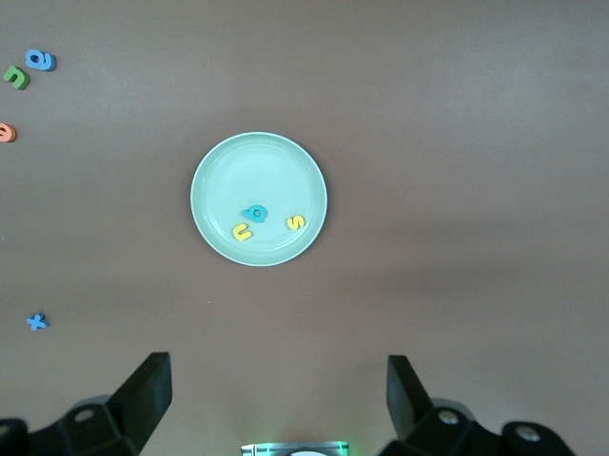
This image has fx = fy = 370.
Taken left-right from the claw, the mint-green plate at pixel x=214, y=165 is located 12.0 centimetres to the left.
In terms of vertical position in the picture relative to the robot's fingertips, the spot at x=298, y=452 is further down.
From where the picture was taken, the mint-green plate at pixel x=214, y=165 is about 53.6 centimetres away.
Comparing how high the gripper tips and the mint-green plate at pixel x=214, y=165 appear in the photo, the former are lower.
